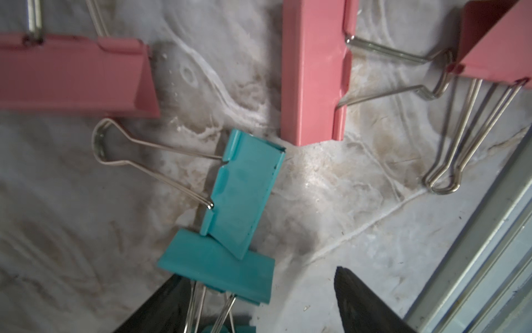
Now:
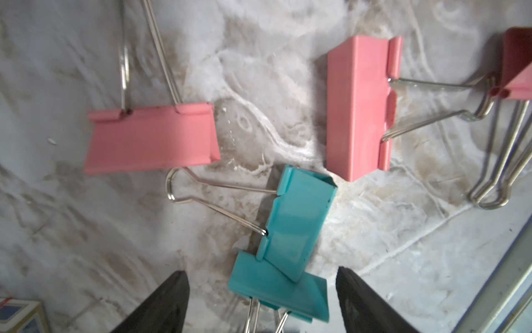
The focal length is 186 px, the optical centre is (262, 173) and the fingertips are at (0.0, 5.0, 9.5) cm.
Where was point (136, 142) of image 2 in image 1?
[43, 76]
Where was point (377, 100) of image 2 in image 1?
[332, 60]
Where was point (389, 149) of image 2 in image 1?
[344, 117]
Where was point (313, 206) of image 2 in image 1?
[260, 174]
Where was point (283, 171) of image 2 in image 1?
[230, 134]
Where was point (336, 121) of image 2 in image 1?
[288, 80]
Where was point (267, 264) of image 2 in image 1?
[212, 240]
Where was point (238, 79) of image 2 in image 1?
[181, 21]
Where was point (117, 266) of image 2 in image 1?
[36, 237]
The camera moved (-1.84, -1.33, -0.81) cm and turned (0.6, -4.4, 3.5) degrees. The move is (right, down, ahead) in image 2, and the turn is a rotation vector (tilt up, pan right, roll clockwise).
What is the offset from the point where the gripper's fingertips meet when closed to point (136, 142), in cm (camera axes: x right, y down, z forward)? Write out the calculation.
In image 1: (43, 76)
Lens distortion: small
Corrected for the turn = (43, 76) rotated by (-0.6, 4.4, -3.5) degrees = (70, 98)
Shift in x = 70 - 136 = -66 px
Pixels from centre = 70 - 262 = -192 px
Depth = (focal length · move right - pixels from centre · move ahead) / shift = (186 · (-1.84) - (-192) · (-0.81)) / (-66) = (-342.24 - 155.52) / (-66) = -497.76 / (-66) = 7.5 cm
Right of the camera = (x - centre x) · depth / focal length = (136 - 262) · 7.5 / 186 = -5.1 cm
Down from the camera = (y - centre y) · depth / focal length = (142 - 173) · 7.5 / 186 = -1.2 cm
From the fingertips = (right, down, depth) - fingertips = (-5.1, -1.2, 7.5) - (0.0, 5.0, 9.5) = (-5.1, -6.2, -2.0) cm
Between the fingers? no
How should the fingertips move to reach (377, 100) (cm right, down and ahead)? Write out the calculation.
In image 1: (332, 60)
Lens distortion: small
Corrected for the turn = (332, 60) rotated by (-0.6, 4.4, -3.5) degrees = (341, 55)
Shift in y = 55 - 100 = -45 px
Pixels from centre = 55 - 173 = -118 px
Depth = (focal length · move down - pixels from centre · move ahead) / shift = (186 · (-1.33) - (-118) · (-0.81)) / (-45) = (-247.38 - 95.58) / (-45) = -342.96 / (-45) = 7.6 cm
Right of the camera ≈ 4.7 cm
Down from the camera ≈ -2.8 cm
From the fingertips = (right, down, depth) - fingertips = (4.7, -2.8, 7.6) - (0.0, 5.0, 9.5) = (4.7, -7.8, -1.9) cm
Between the fingers? no
